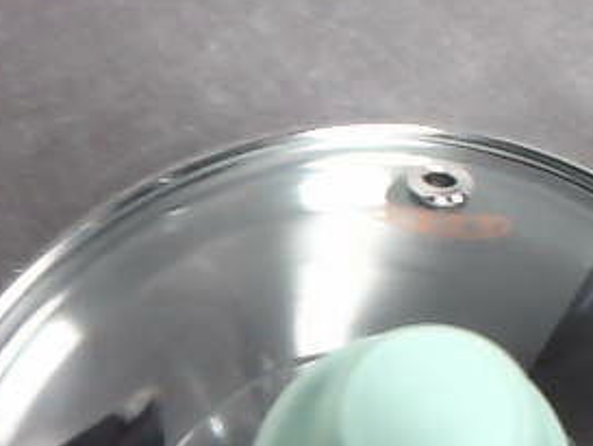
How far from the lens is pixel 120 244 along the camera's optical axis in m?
0.191

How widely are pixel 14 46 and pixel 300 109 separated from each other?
0.111m

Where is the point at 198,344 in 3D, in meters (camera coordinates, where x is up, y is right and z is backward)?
(-0.023, -0.018, -0.195)

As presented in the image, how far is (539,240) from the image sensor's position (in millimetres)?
203

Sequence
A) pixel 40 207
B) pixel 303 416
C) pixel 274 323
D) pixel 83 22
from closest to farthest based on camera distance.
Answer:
pixel 303 416 → pixel 274 323 → pixel 40 207 → pixel 83 22

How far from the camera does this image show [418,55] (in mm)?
403

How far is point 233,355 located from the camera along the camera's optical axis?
0.197m

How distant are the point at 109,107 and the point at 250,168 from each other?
201 mm

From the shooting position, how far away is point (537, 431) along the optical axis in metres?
0.133

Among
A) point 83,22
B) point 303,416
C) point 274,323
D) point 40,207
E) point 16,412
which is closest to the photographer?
point 303,416

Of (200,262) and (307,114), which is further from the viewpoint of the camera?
(307,114)

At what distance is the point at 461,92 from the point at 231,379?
0.749 ft

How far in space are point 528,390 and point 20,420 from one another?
0.289ft

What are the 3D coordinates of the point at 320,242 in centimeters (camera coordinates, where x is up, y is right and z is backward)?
(-0.4, 0.5, -20.1)

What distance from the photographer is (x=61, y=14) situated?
0.411 m

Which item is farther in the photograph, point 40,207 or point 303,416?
point 40,207

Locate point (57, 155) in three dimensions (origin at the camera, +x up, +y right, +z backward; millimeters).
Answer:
(25, -84, -376)

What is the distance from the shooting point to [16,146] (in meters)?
0.378

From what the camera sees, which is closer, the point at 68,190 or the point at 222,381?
the point at 222,381

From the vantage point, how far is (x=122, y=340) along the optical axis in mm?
189

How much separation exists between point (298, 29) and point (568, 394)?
0.792ft

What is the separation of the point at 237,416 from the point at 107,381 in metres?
0.025

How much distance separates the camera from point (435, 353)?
0.439 ft
